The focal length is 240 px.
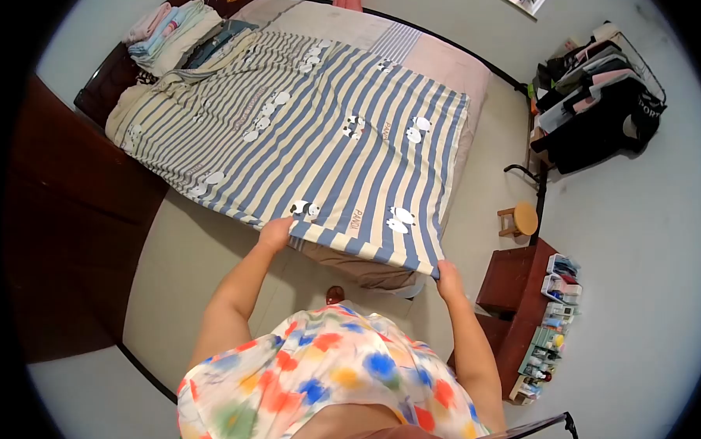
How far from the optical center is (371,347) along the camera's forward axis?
0.304 meters

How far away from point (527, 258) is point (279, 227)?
1278 mm

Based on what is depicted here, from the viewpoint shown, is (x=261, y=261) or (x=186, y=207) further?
(x=186, y=207)

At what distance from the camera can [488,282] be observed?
1347 millimetres

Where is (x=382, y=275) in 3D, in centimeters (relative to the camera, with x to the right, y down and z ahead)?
(13.7, 24.1, 101.0)

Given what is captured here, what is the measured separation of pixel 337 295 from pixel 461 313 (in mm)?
948

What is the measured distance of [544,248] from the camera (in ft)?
3.320

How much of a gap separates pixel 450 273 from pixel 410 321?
94.5cm

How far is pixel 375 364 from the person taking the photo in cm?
28.1

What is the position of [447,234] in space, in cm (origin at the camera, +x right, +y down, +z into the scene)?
(59.5, 9.1, 138.7)

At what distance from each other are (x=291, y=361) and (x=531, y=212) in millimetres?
1651

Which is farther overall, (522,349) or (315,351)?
(522,349)

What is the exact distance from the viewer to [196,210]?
1.201m

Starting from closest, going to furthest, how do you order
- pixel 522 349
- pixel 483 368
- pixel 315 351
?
pixel 315 351 < pixel 483 368 < pixel 522 349

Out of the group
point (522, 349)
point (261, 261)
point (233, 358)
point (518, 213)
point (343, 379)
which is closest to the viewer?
point (233, 358)

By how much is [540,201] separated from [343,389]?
2.074m

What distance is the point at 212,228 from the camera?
1.237 metres

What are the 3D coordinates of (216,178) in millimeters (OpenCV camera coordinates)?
(-544, -169, 852)

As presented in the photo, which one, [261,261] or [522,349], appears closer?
[261,261]

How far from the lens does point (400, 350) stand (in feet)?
1.045

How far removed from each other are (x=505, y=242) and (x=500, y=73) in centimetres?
170.5

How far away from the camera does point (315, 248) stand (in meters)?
1.055

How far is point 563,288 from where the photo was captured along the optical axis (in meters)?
0.894
